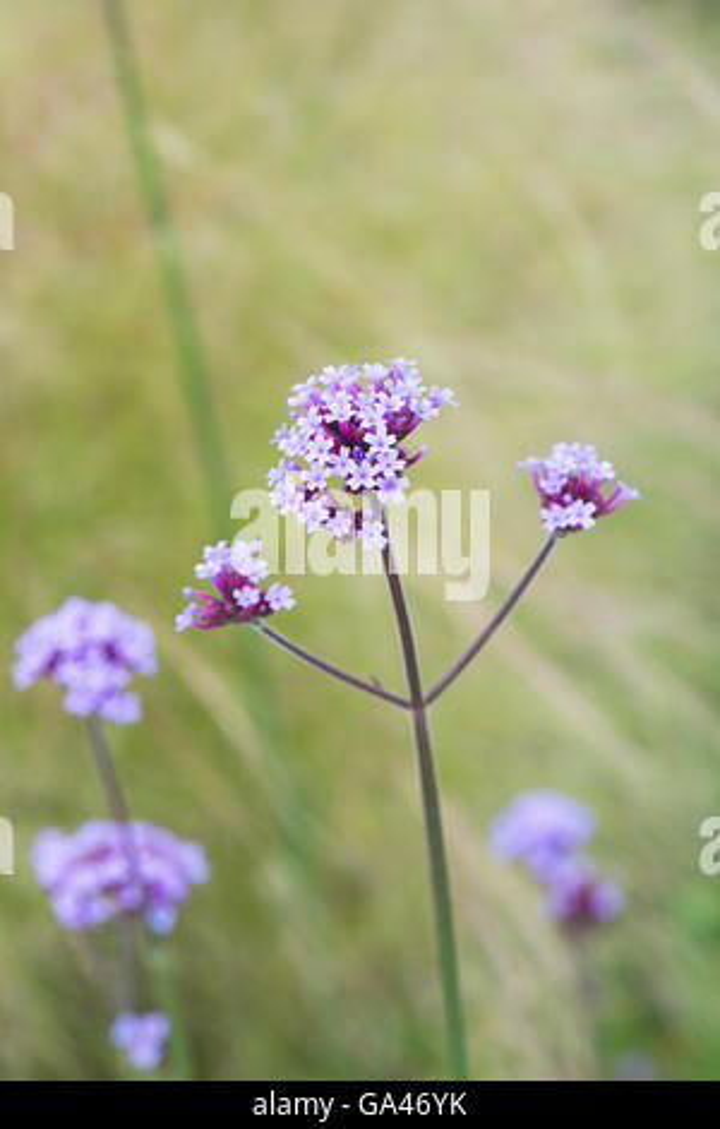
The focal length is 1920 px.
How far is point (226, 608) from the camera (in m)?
0.32
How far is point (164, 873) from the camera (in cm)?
43.0
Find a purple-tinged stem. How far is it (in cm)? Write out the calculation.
Pixel: (430, 829)
Edge pixels: (387, 527), (459, 1079)
Size in the image = sqrt((459 - 387)**2 + (1079 - 527)**2) = 557 px
Physical size ~ 9.5 cm
Depth = focal length * physical size / size in the image = 1920 * 9.5 / 557 = 32.7 cm
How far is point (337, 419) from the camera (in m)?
0.31
